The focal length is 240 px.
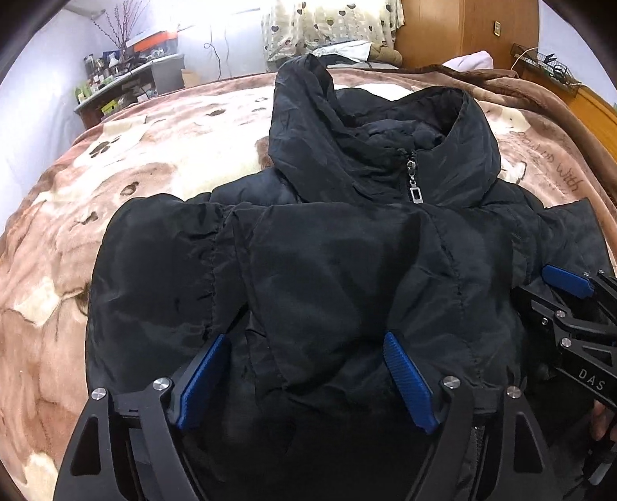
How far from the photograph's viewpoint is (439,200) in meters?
0.183

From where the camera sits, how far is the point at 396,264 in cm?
10.9

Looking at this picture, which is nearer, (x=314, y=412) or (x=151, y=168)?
(x=314, y=412)

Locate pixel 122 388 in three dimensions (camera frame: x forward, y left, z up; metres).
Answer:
(0.079, 0.095, -0.068)

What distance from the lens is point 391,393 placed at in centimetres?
8.5

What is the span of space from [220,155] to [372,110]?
0.741ft

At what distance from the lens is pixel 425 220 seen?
123 millimetres

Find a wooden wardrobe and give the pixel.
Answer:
(465, 31)

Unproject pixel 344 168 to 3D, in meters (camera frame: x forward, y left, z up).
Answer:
(0.195, -0.030, 0.070)

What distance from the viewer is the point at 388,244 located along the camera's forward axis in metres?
0.110

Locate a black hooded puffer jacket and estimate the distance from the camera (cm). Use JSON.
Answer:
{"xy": [348, 250], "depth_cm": 10.6}

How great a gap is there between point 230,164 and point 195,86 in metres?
0.766

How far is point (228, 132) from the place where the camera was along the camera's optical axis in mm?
355

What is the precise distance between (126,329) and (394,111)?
37.0cm

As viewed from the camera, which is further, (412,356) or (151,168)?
(151,168)

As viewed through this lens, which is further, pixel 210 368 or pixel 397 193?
pixel 397 193

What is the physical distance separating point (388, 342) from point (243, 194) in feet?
0.512

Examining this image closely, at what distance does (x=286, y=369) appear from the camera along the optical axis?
3.56 inches

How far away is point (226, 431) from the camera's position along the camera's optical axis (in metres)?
0.075

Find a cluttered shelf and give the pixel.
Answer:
(126,86)
